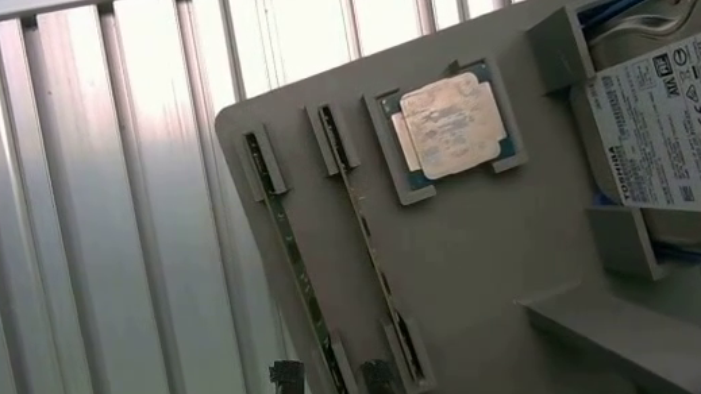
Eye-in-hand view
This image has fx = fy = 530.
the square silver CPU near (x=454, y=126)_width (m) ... 0.050
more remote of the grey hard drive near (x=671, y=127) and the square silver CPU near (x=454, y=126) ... square silver CPU
